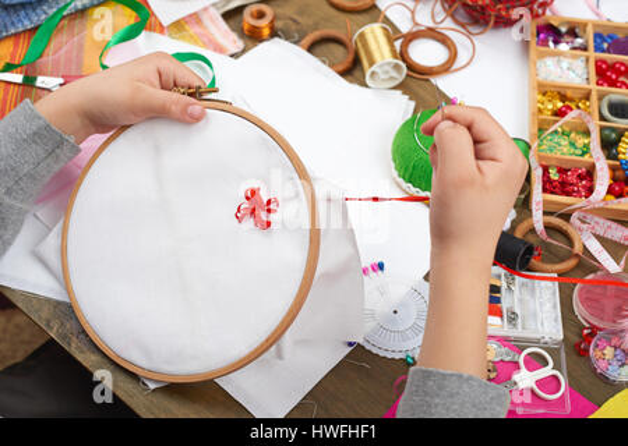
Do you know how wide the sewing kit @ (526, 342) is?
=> about 6 cm
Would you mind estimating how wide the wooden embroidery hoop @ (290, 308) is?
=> about 20 cm
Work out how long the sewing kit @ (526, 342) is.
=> about 12 cm
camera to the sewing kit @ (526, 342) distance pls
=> about 69 cm
